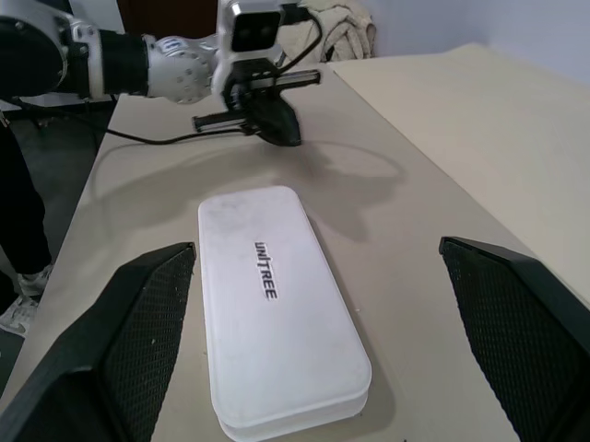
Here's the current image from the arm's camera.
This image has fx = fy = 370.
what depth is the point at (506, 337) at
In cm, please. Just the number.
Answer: 7.3
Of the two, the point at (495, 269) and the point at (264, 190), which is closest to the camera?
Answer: point at (495, 269)
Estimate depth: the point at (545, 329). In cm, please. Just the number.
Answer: 6.3
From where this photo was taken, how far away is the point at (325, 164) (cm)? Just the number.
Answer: 41.4
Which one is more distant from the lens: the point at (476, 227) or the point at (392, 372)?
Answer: point at (476, 227)
